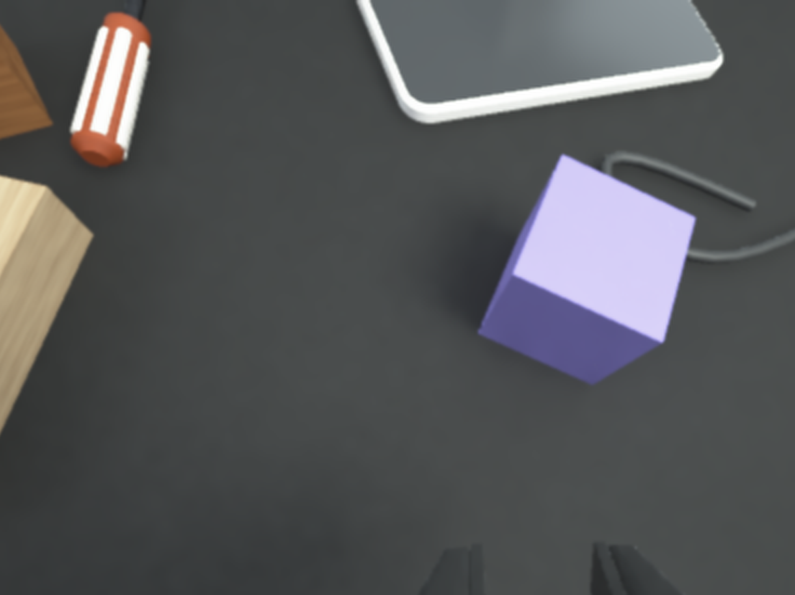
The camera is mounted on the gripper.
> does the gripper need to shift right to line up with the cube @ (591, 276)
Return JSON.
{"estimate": true}
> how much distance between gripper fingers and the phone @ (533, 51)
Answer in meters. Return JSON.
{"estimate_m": 0.20}
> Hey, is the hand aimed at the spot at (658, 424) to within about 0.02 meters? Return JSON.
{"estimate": false}
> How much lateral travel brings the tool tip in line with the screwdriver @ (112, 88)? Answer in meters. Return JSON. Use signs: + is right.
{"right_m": -0.13}
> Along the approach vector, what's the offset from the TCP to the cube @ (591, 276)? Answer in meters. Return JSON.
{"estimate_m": 0.06}
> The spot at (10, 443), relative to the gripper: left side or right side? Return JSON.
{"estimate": "left"}
